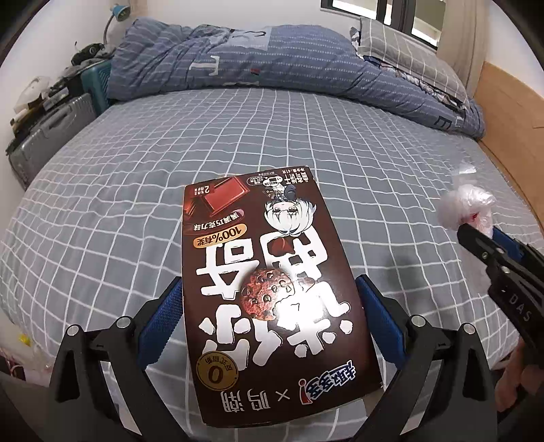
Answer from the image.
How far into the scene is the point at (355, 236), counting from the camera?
around 25.0cm
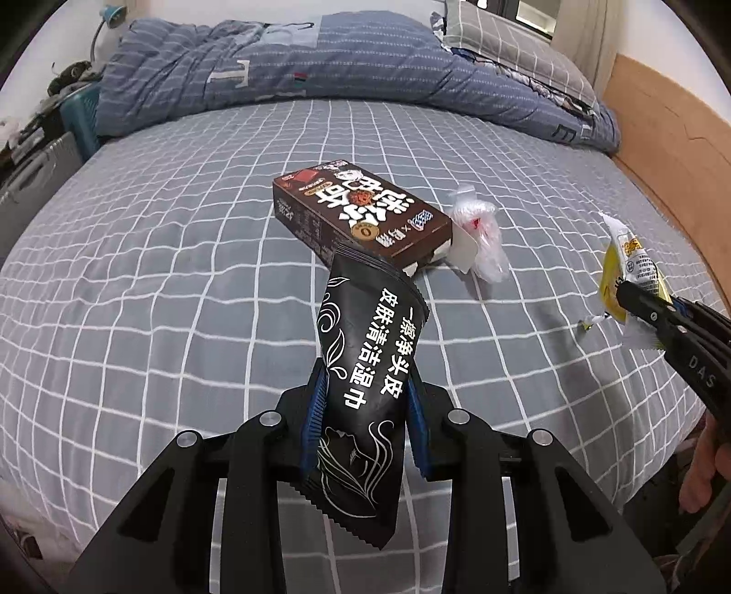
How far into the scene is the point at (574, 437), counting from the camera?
around 15.3cm
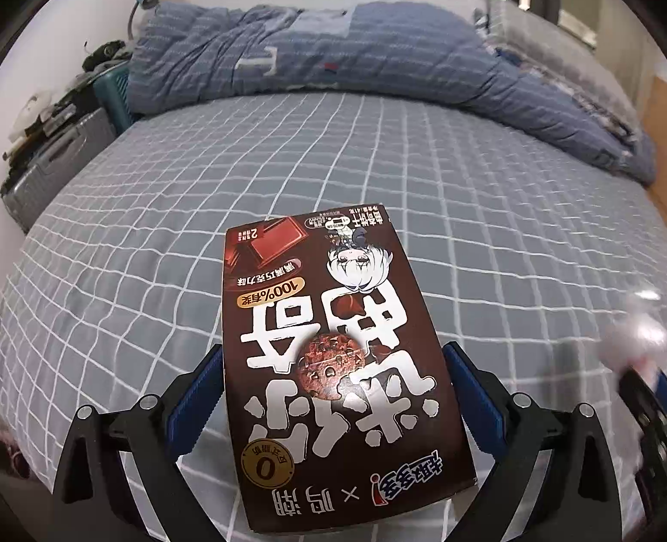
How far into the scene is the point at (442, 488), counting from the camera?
around 6.4cm
